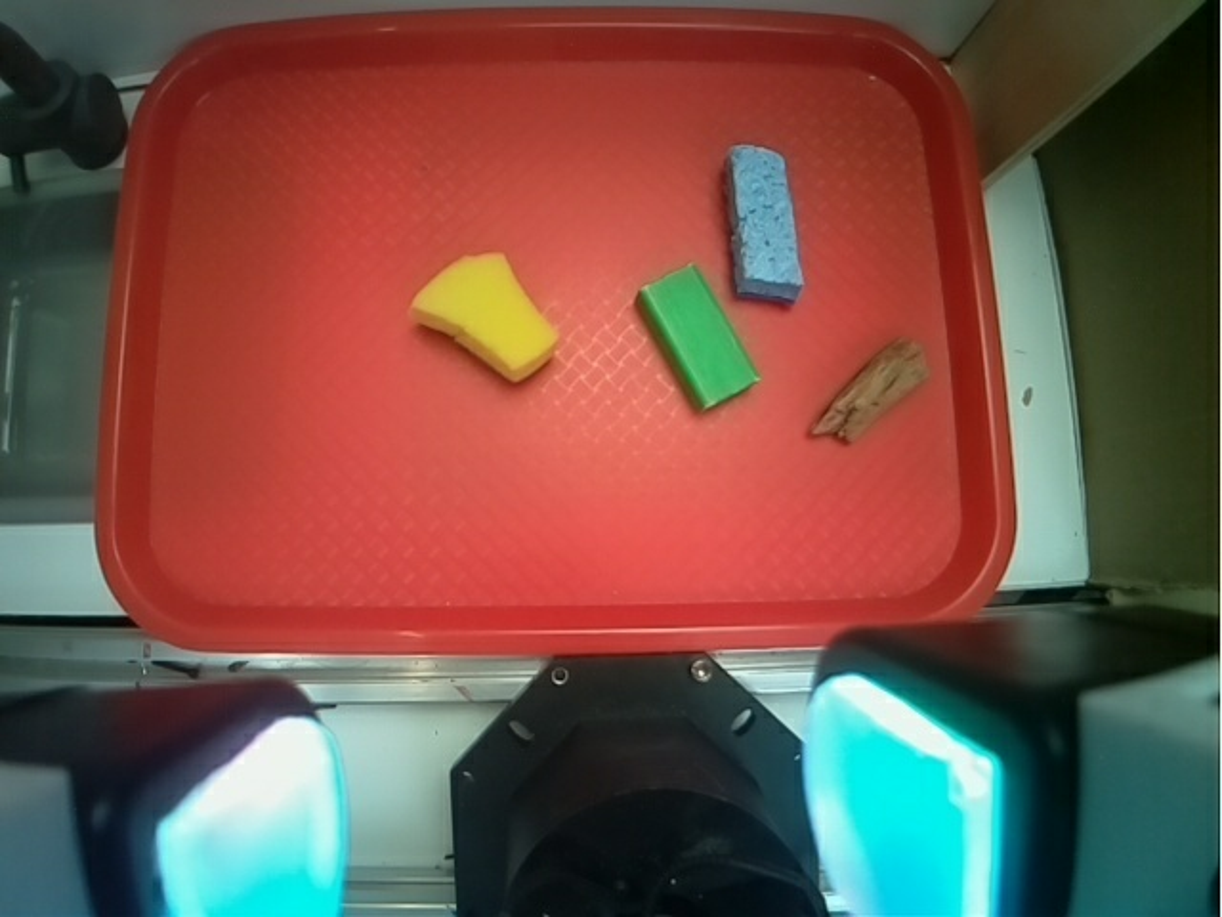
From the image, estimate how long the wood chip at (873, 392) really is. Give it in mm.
About 60 millimetres, I think.
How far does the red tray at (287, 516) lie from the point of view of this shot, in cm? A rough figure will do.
Roughly 28 centimetres from the viewpoint.
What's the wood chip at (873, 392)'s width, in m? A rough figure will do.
Around 0.02 metres, I'd say.
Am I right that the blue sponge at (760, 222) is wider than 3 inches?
Nope
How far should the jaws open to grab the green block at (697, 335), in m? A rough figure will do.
About 0.03 metres, judging by the image.
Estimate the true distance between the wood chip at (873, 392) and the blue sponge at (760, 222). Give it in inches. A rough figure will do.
Just about 4 inches.
